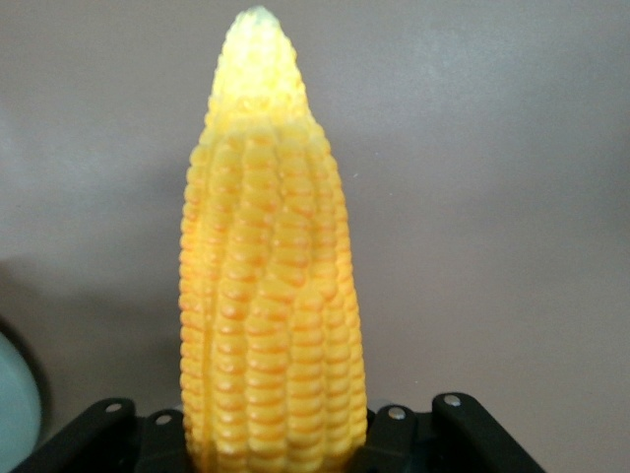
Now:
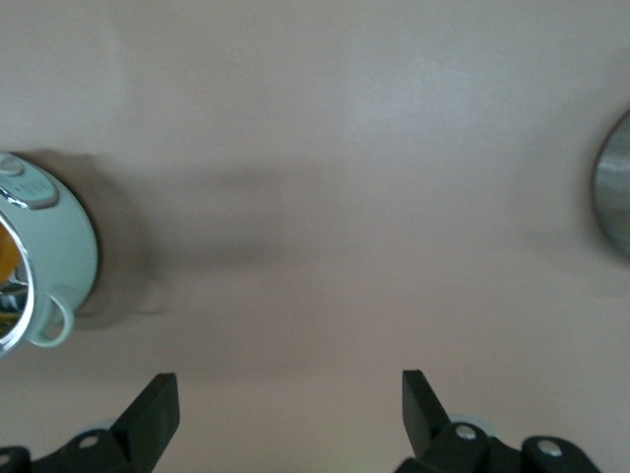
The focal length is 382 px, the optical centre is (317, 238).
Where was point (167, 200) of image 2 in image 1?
[111, 306]
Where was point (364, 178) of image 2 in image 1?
[373, 233]
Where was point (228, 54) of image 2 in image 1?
[141, 96]
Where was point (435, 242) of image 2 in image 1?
[494, 303]
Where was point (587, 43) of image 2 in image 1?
out of view
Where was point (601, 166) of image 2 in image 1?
out of view
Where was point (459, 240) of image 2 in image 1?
[529, 295]
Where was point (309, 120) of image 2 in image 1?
hidden
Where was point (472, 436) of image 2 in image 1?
on the gripper
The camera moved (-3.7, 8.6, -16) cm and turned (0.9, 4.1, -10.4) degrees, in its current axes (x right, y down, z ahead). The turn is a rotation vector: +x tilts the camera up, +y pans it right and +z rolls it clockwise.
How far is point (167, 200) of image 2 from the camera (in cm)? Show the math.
Match in image 1: (111, 306)
Lens distortion: small
Corrected for the turn = (111, 306) rotated by (-0.9, -4.1, 10.4) degrees = (64, 273)
Parallax in x = 64 - 167 = -103 px
Pixels from centre = 64 - 317 = -253 px
Depth = (focal length · move right - pixels from centre · move ahead) / parallax = (382 · (-3.7) - (-253) · (-16)) / (-103) = (-1413.4 - 4048) / (-103) = -5461.4 / (-103) = 53.0 cm
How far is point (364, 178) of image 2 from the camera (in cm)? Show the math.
Match in image 1: (373, 233)
Lens distortion: small
Corrected for the turn = (373, 233) rotated by (-0.9, -4.1, 10.4) degrees = (345, 247)
Parallax in y = 247 - 178 = 69 px
Pixels from centre = 247 - 238 = 9 px
Depth = (focal length · move down - pixels from centre · move ahead) / parallax = (382 · 8.6 - 9 · (-16)) / 69 = (3285.2 - (-144)) / 69 = 3429.2 / 69 = 49.7 cm
